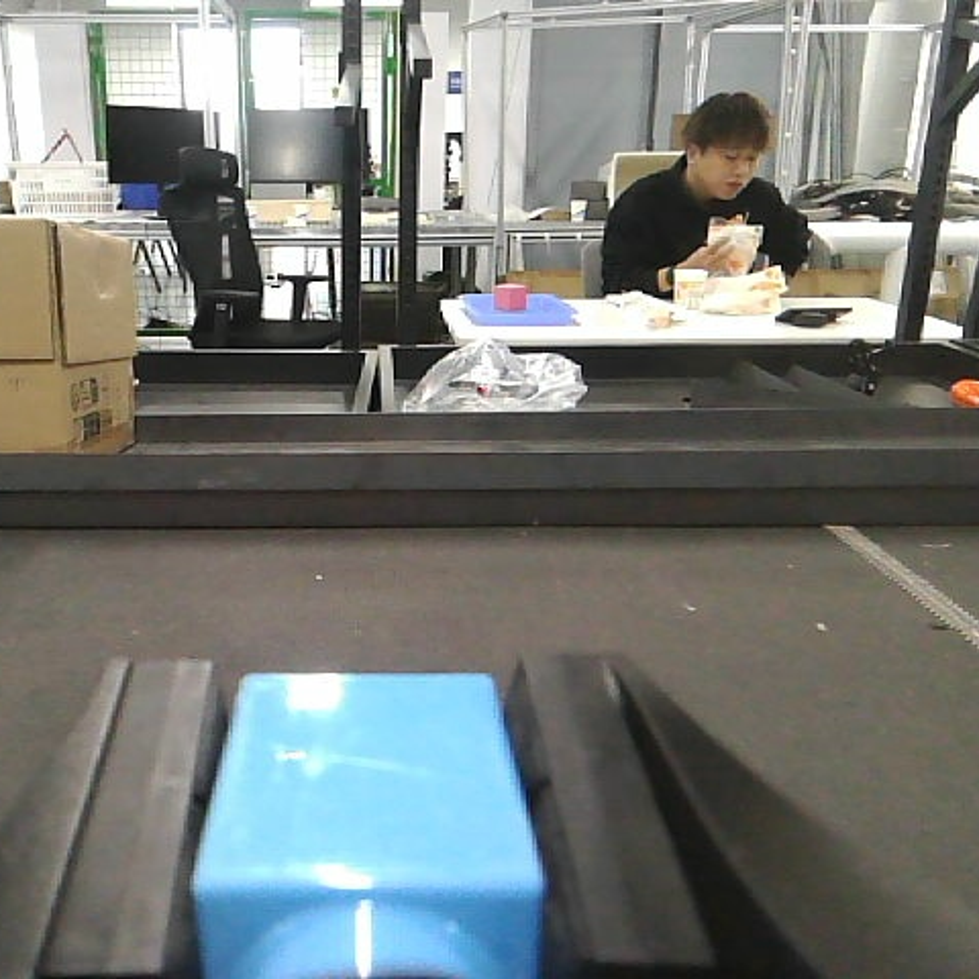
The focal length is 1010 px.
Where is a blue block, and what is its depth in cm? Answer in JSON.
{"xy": [368, 847], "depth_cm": 8.0}
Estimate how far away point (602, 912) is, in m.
0.075
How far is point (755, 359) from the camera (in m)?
1.812
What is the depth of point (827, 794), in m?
0.571
